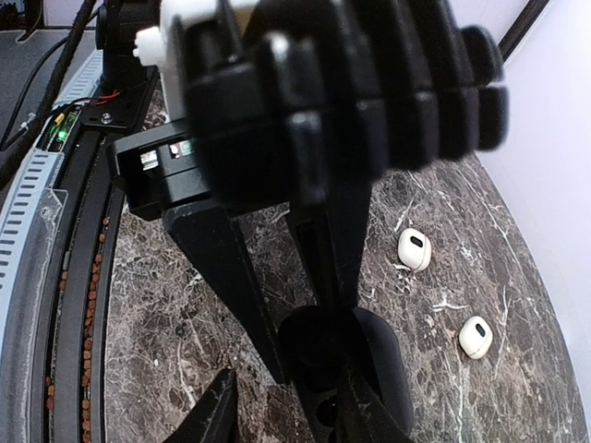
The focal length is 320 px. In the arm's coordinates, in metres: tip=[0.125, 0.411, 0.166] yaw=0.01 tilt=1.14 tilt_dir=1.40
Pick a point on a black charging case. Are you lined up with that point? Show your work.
Black charging case: at (347, 365)
Going straight down, the gripper lands at: (214, 408)
Offset right in the image ≈ 0.015 m
Offset up in the image ≈ 0.004 m
Image right, in the arm's axes = (cos(yaw), sin(yaw)) = (cos(0.01), sin(0.01)) = (1.000, 0.010)
Image up, in the arm's axes = (-sin(yaw), cos(yaw)) = (-0.010, 1.000)
Move = offset right * image right + offset up * image up = 0.015 * (1.000, 0.010) + 0.004 * (-0.010, 1.000) = (0.015, 0.004) m
New position = tip + move = (0.125, 0.411) + (0.015, 0.004) = (0.140, 0.415) m
Length of the move = sqrt(0.015^2 + 0.004^2) = 0.016 m
Lined up (within 0.02 m)? 0.016 < 0.02, so yes
